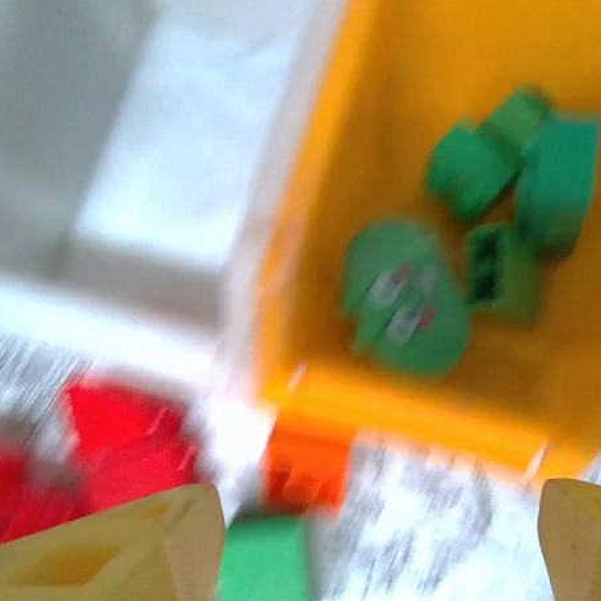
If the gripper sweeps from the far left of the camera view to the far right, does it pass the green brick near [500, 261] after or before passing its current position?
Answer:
after
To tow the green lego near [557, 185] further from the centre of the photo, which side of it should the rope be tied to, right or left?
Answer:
right
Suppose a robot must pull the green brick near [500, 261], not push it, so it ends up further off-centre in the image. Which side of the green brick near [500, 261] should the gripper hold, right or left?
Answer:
right
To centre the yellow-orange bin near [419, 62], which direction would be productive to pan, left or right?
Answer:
right
